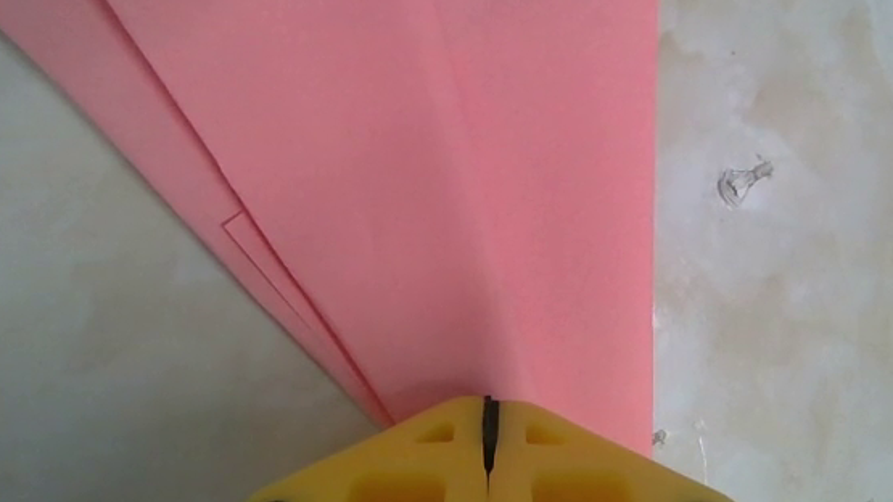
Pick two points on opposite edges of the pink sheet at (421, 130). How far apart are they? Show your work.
Real span ≈ 8.1 cm
Edges: (101, 126), (652, 133)
Span in pixels = √((652 − 101)² + (133 − 126)²) = 551 px
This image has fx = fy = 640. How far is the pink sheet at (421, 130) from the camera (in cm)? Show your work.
Distance = focal length × real span / span in pixels = 640 × 8.1 / 551 = 9.4 cm
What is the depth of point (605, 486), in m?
0.071
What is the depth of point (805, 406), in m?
0.116
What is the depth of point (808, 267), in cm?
11.8
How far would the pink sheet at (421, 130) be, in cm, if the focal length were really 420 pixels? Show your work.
Distance = focal length × real span / span in pixels = 420 × 8.1 / 551 = 6.2 cm
